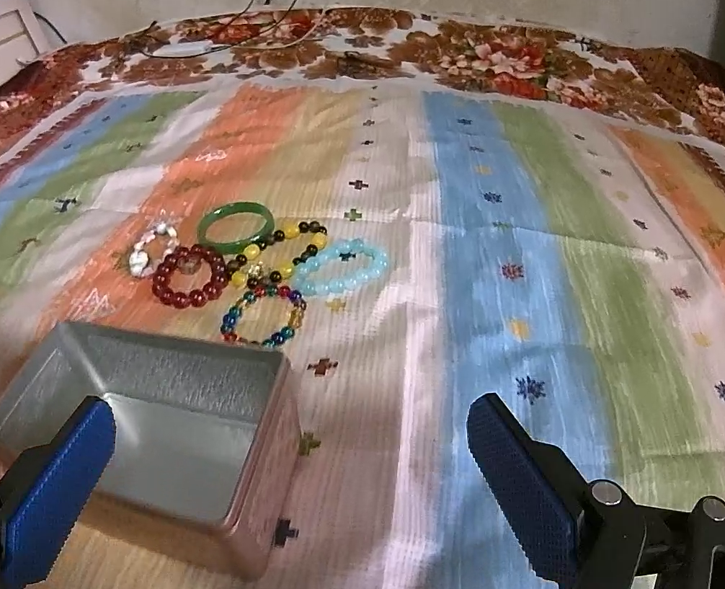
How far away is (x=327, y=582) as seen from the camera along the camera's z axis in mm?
176

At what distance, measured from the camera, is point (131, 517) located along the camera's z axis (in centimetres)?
14.6

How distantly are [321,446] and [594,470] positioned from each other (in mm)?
169

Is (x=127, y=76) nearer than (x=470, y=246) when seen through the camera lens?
No

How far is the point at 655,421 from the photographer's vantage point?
0.829ft

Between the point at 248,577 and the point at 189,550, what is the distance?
0.034 metres

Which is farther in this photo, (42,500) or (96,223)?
(96,223)

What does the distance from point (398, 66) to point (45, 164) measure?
2.176 feet

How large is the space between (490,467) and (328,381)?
0.184 meters

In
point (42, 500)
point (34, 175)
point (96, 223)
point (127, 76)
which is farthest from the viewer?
point (127, 76)

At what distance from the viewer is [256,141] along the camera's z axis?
1.786 feet

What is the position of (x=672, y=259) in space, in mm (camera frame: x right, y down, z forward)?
(340, -34, 394)

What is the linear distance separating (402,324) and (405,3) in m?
0.961

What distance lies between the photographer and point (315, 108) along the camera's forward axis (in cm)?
62.8

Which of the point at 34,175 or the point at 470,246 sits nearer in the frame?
the point at 470,246

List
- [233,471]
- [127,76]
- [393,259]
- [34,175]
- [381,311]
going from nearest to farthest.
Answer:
[233,471], [381,311], [393,259], [34,175], [127,76]

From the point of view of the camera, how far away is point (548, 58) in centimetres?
82.5

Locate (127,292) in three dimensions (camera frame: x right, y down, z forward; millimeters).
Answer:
(-194, -1, 331)

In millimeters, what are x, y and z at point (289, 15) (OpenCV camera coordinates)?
(-160, -695, 937)

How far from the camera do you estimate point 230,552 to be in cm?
15.0

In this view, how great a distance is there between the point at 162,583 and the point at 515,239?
0.381 metres

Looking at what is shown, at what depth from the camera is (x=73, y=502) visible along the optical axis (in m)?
0.072

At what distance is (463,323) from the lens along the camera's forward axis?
1.051ft
